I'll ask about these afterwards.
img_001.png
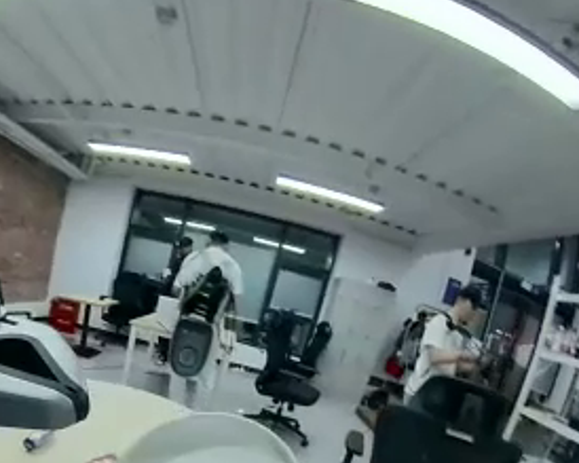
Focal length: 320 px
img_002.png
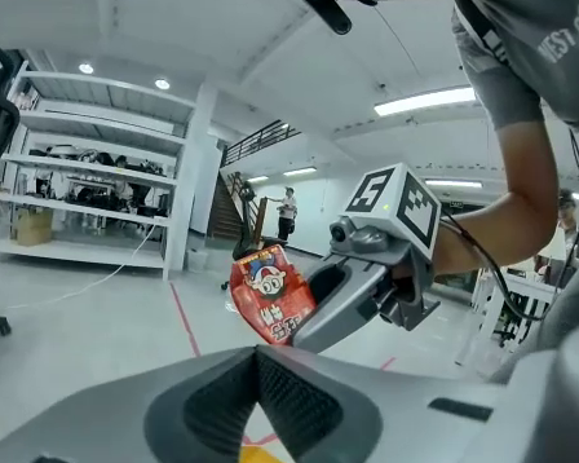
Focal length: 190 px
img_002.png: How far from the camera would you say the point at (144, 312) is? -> 106 cm
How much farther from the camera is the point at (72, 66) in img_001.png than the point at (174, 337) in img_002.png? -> 165 cm
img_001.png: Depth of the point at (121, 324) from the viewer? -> 426 cm
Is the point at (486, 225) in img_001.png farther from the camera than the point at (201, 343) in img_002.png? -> yes
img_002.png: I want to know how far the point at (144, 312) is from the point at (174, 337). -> 35 cm
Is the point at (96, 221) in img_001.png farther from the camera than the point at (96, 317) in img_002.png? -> yes
